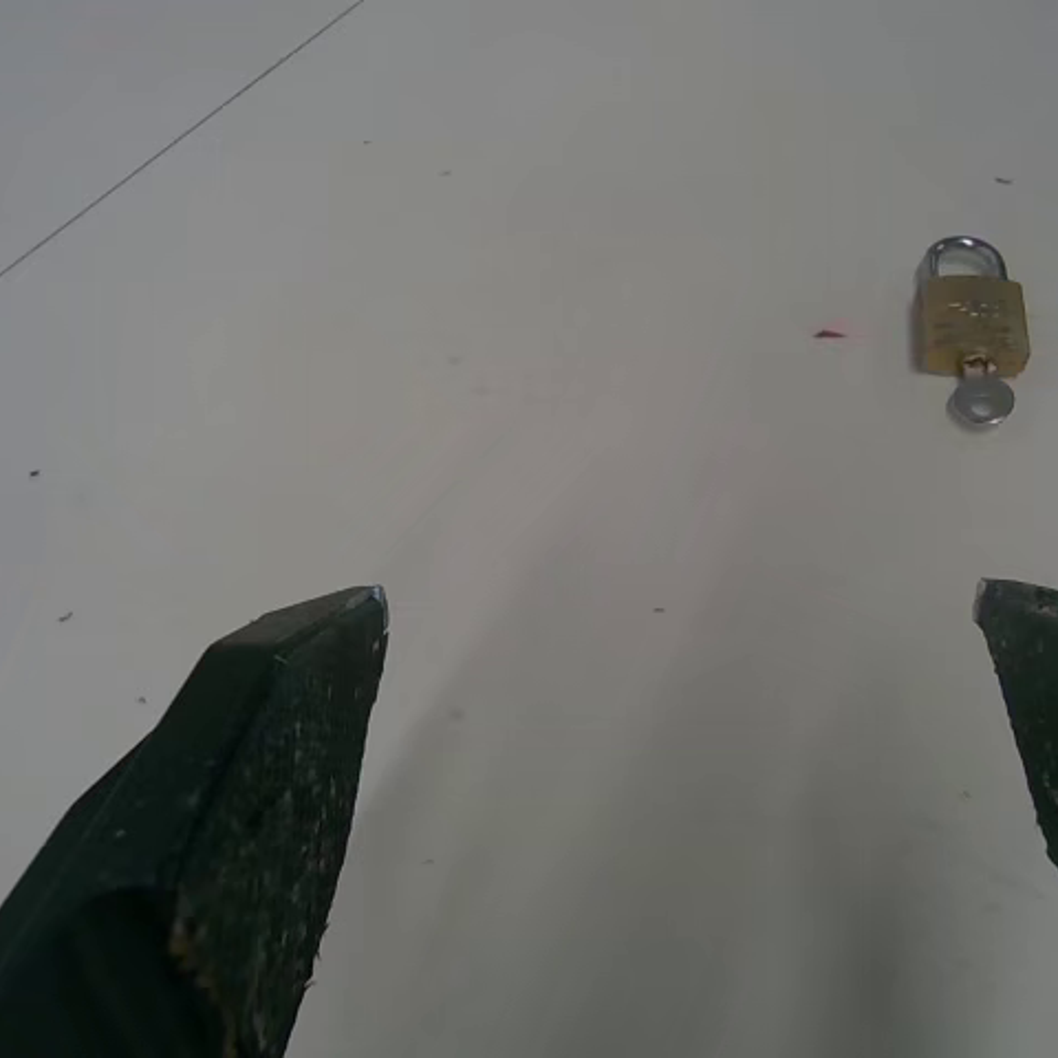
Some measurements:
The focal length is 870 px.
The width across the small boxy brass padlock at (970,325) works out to 2.1 centimetres.
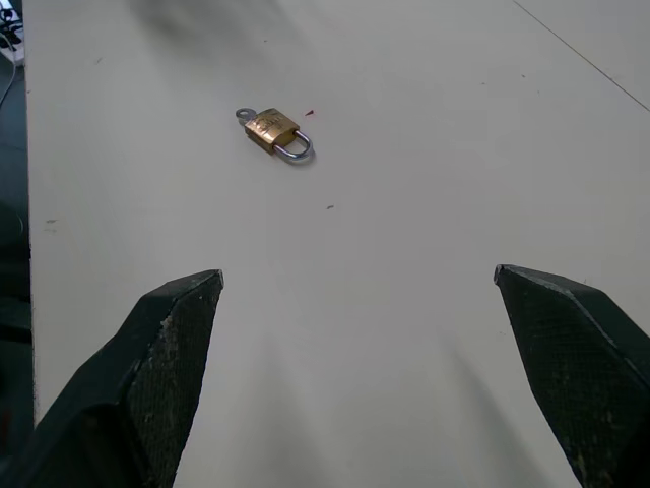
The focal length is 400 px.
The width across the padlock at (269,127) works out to 2.4 centimetres.
